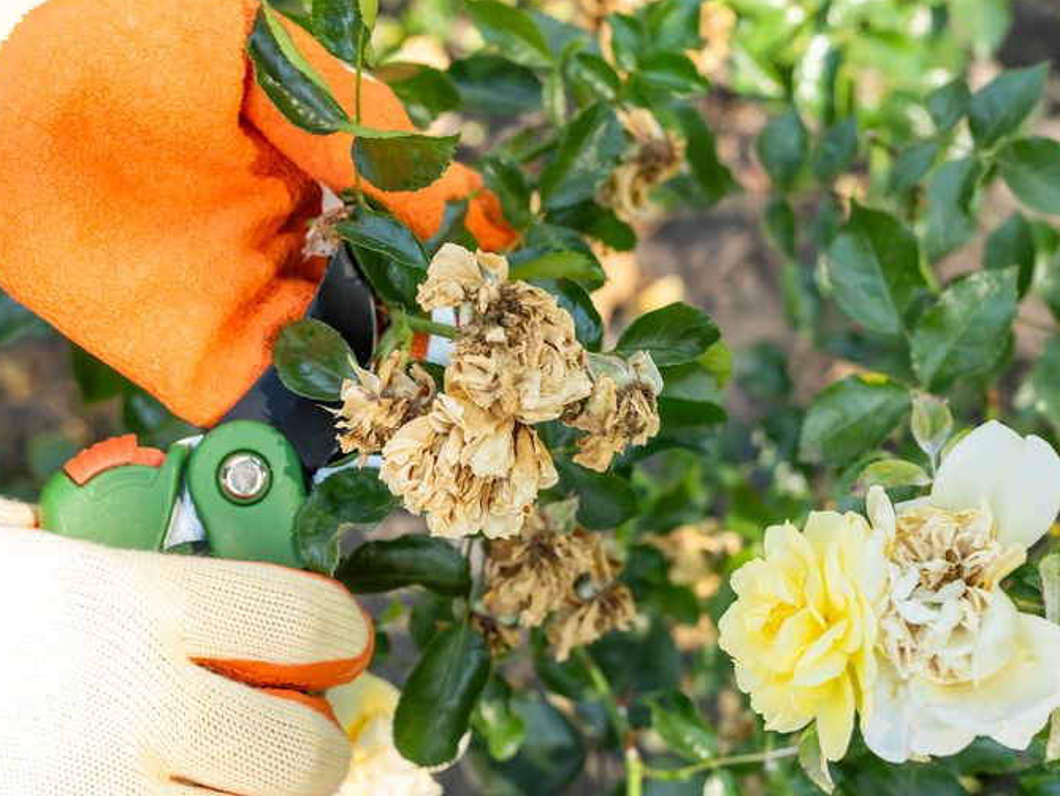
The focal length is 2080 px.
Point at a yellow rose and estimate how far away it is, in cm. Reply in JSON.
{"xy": [807, 625], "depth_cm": 50.7}
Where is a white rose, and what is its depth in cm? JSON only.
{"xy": [964, 608], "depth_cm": 48.8}
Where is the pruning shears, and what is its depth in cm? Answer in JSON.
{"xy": [221, 463], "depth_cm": 60.7}
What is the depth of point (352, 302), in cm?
60.6
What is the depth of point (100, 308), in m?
0.62
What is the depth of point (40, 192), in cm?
60.8
